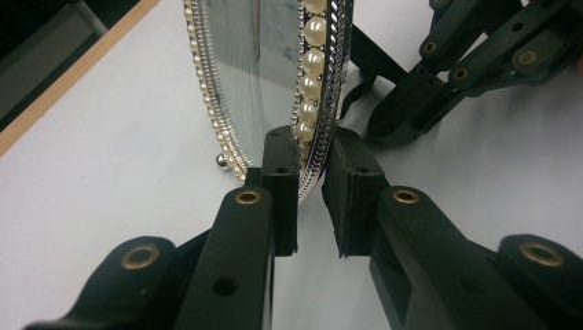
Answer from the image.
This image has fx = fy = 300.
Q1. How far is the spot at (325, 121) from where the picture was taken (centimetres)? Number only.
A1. 9.7

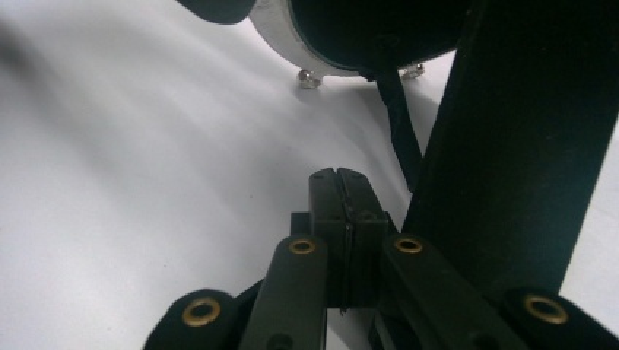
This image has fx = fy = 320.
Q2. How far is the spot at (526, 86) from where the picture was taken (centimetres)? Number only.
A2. 8.9

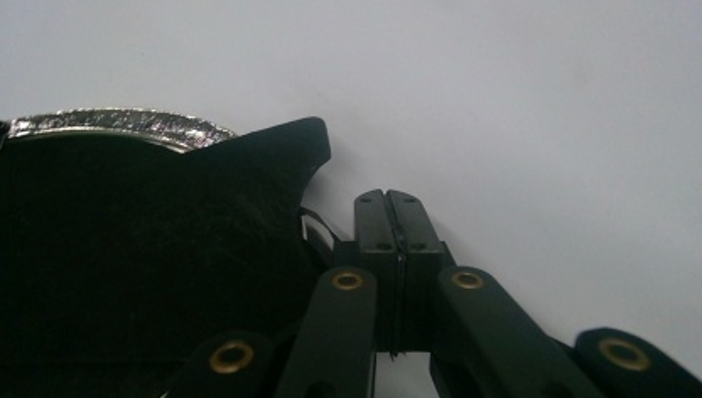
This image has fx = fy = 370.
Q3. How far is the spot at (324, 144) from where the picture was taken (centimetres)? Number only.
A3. 10.9

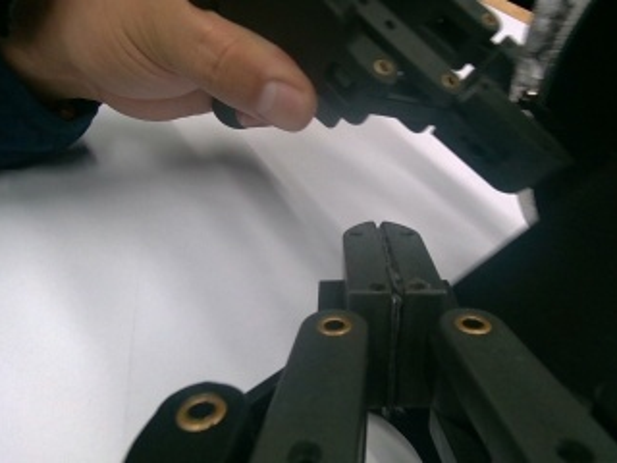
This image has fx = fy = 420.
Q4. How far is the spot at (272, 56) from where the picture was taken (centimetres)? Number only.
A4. 12.6

